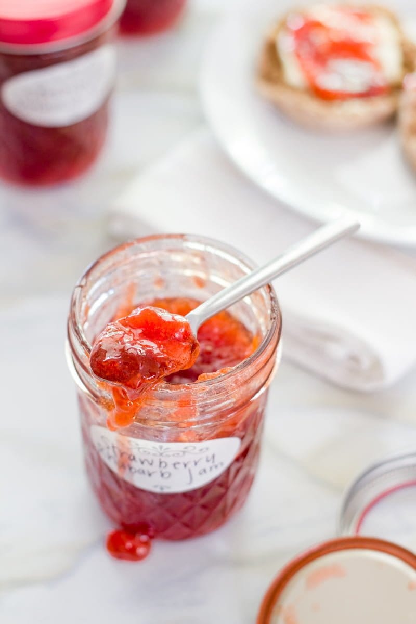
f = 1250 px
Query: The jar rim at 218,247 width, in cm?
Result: 6.8 cm
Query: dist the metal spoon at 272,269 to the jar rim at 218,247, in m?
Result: 0.032 m
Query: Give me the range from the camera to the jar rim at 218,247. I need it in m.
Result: 0.438 m
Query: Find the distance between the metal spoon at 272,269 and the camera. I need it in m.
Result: 0.413 m
